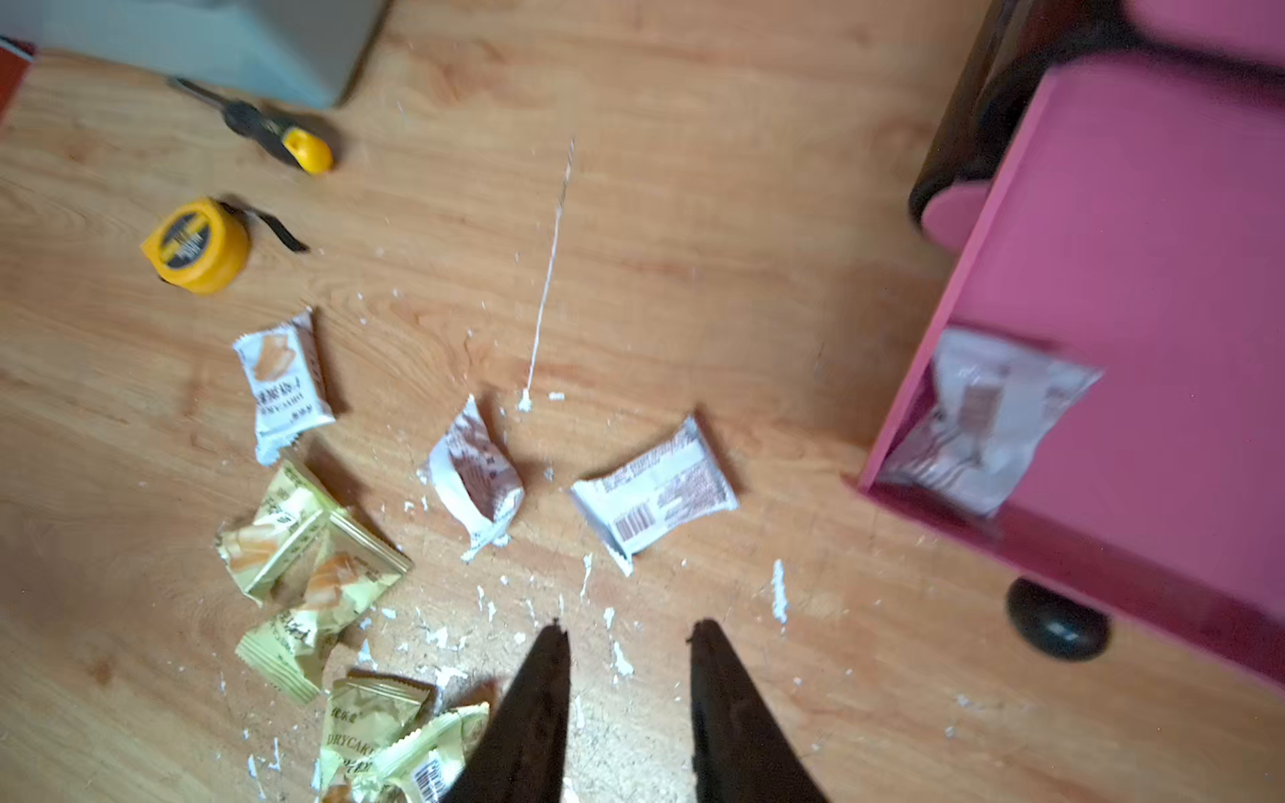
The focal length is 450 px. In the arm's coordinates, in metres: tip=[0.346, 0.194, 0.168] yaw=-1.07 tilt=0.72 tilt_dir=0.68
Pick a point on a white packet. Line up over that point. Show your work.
White packet: pixel (278, 352)
Going straight down, the gripper lands at: (673, 565)
Gap right in the image ~ -0.252 m
Gap up in the image ~ 0.115 m
Image right, in the arm's axes = (cos(yaw), sin(yaw)) = (cos(-1.07), sin(-1.07)) = (0.480, -0.877)
Image up, in the arm's axes = (-sin(yaw), cos(yaw)) = (0.877, 0.480)
Move = gap right * image right + gap up * image up = -0.252 * (0.480, -0.877) + 0.115 * (0.877, 0.480) = (-0.020, 0.276) m
Target = tip + move = (0.346, 0.194) + (-0.020, 0.276) = (0.326, 0.470) m
Length of the move = sqrt((-0.020)**2 + 0.276**2) = 0.277 m
Lined up to begin with (within 0.02 m)? 0.277 >= 0.02, so no
